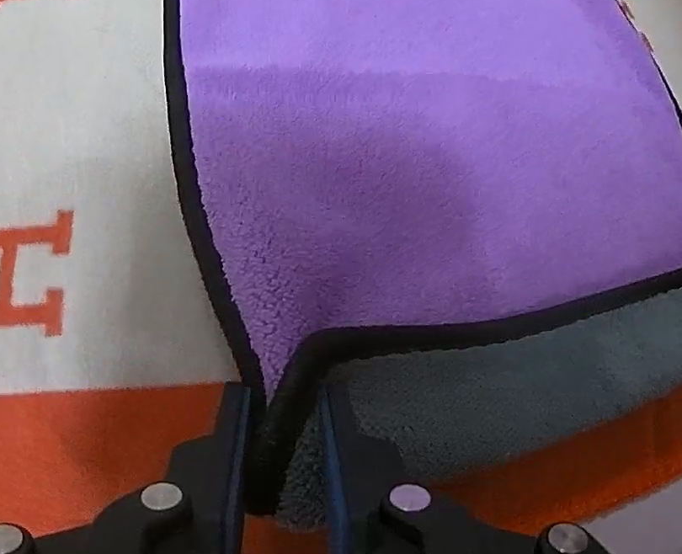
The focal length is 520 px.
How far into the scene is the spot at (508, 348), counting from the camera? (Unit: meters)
Estimated at 0.167 meters.
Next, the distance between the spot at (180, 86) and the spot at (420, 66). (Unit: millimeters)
Close to 102 millimeters.
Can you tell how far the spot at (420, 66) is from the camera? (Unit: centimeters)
The camera is 21.0 centimeters from the spot at (420, 66).
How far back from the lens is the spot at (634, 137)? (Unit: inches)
I'd say 9.6 inches.
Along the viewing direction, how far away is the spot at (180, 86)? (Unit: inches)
That's 7.1 inches.
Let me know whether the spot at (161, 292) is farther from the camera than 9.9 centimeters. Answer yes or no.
Yes
